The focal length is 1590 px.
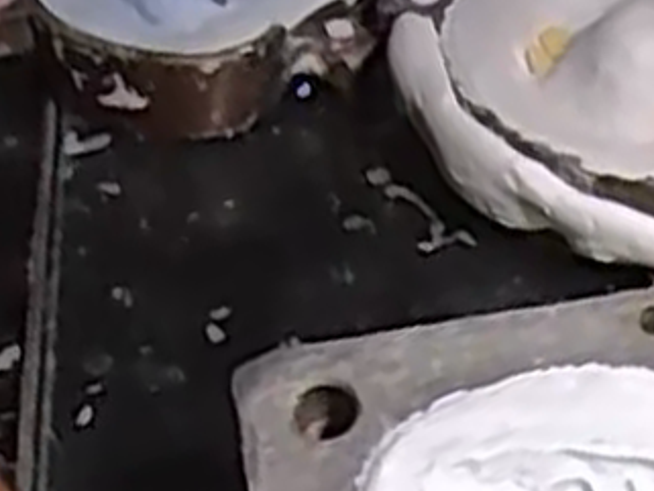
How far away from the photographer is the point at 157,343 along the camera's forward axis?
1.156 ft

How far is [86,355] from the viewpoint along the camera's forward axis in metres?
0.349

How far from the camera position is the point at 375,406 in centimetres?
26.4

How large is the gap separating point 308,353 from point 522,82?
13.4 cm

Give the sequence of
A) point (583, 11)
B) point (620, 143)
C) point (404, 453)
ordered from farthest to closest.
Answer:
point (583, 11), point (620, 143), point (404, 453)

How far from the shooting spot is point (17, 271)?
0.369m

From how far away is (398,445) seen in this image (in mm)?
257

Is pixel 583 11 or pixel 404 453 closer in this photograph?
pixel 404 453

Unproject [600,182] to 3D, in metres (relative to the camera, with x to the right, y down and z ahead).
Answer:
(0.060, -0.014, 0.348)

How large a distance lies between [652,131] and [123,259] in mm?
127

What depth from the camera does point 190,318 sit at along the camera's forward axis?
0.357 meters

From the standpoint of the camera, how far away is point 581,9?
394 mm

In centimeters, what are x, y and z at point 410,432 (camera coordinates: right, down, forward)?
(1.4, 3.0, 25.8)

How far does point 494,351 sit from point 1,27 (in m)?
0.189

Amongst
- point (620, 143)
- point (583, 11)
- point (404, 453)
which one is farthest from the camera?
point (583, 11)

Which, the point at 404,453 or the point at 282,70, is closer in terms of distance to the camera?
the point at 404,453

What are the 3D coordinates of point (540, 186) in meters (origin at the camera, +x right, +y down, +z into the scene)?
(0.048, -0.013, 0.354)

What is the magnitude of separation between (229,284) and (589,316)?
0.115 metres

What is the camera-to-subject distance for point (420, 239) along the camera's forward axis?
373 millimetres

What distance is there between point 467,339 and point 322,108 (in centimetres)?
15.0

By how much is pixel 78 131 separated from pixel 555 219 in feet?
0.415

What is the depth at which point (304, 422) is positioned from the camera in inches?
10.50
